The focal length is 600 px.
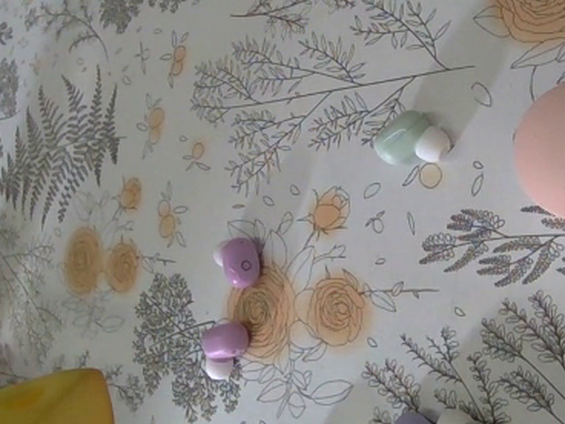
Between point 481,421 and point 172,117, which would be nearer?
point 481,421

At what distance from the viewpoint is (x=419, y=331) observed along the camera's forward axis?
0.695 feet

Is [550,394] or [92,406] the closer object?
[92,406]

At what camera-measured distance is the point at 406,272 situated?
0.217m

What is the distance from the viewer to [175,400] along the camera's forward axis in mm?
297

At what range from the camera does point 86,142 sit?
378 mm

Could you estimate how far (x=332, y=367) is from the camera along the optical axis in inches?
9.29

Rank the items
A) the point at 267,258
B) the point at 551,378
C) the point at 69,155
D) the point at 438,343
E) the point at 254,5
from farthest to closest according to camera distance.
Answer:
the point at 69,155, the point at 254,5, the point at 267,258, the point at 438,343, the point at 551,378

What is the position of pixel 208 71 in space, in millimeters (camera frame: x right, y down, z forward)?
(-38, -72, 306)

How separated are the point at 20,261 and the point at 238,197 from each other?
21.0 centimetres

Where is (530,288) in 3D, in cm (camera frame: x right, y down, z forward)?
(7.9, 2.4, 18.6)

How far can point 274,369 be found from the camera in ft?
0.841

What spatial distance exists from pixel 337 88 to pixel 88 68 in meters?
0.206

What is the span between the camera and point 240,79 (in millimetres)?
289

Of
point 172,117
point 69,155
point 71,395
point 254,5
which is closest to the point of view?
point 71,395

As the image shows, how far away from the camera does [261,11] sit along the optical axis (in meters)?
0.283

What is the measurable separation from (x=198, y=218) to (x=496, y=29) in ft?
0.543

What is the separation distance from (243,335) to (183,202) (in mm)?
81

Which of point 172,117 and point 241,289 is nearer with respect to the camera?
point 241,289

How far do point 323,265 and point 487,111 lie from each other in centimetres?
8.9

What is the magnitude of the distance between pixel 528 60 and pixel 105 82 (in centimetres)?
26.4

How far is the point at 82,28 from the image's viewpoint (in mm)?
399

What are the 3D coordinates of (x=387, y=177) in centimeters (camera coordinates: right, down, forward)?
(4.0, -1.3, 22.7)
